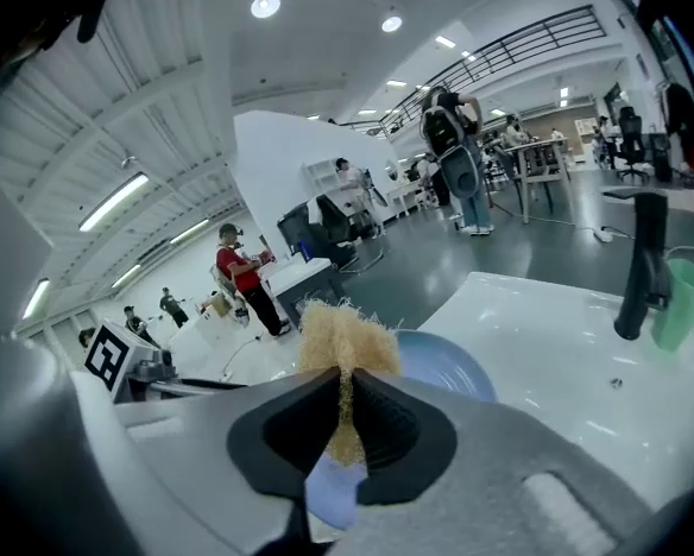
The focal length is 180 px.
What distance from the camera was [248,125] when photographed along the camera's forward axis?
7.461 feet

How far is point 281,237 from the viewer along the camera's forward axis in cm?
268.8

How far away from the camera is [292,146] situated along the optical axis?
2.798 m

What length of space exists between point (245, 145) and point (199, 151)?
730 millimetres

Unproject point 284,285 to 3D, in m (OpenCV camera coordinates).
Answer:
(-0.374, 0.046, 1.044)

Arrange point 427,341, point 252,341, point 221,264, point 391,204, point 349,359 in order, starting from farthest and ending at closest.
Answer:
point 391,204
point 252,341
point 221,264
point 427,341
point 349,359

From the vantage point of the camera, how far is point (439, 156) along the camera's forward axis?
1.340 metres

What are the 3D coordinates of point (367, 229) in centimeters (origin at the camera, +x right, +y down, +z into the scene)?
(24.4, -56.7, 206.9)

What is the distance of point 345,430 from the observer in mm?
96

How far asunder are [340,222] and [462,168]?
1.301 meters

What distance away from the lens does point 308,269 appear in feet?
3.772

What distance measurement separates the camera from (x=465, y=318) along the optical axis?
10.49 inches

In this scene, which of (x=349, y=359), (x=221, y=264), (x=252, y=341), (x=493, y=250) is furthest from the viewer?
(x=252, y=341)

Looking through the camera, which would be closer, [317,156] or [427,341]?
[427,341]

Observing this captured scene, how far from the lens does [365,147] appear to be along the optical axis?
3.834 meters

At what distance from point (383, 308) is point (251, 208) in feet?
7.835

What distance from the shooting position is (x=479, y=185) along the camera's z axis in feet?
4.068

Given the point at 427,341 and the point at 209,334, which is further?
the point at 209,334

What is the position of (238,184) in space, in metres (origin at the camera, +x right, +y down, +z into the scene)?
(-1.604, -1.389, 2.255)

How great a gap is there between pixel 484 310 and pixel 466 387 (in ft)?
0.531

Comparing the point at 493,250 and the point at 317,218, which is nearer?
the point at 493,250

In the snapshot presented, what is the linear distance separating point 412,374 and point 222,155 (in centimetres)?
338.4

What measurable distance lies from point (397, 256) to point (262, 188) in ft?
7.457
